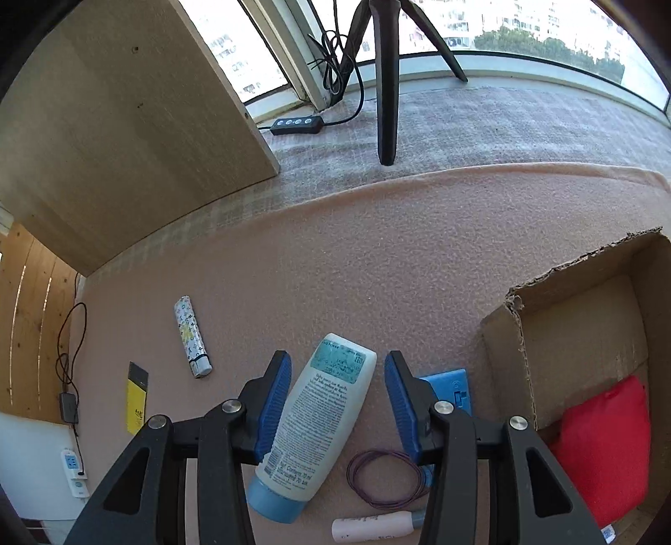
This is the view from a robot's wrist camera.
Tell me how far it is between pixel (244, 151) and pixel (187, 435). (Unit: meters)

0.249m.

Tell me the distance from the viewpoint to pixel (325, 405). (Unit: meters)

0.145m.

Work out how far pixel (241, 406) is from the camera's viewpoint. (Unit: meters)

0.076m.

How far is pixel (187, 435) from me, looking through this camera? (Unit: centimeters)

6.4cm.

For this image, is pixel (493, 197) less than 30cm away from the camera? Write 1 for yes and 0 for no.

1

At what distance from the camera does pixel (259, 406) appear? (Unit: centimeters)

7.9cm.

